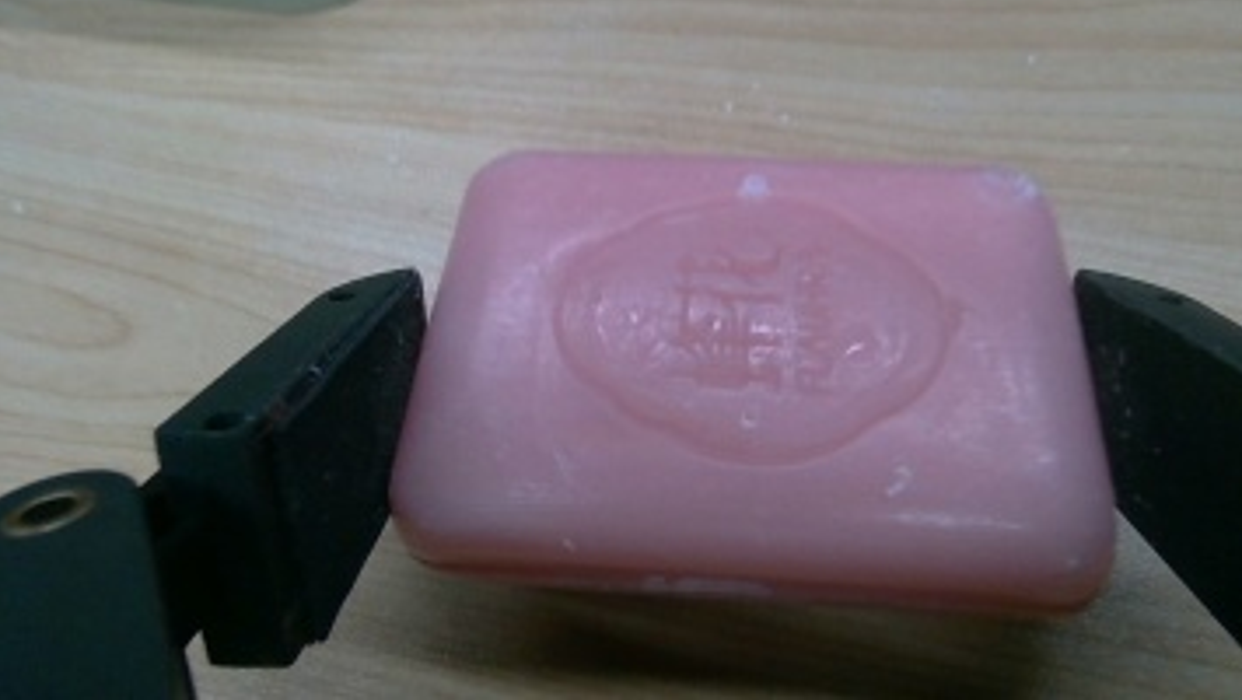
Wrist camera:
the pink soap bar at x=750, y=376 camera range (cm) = 7.7
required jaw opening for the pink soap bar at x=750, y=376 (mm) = 47
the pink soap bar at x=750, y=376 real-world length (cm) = 7.0
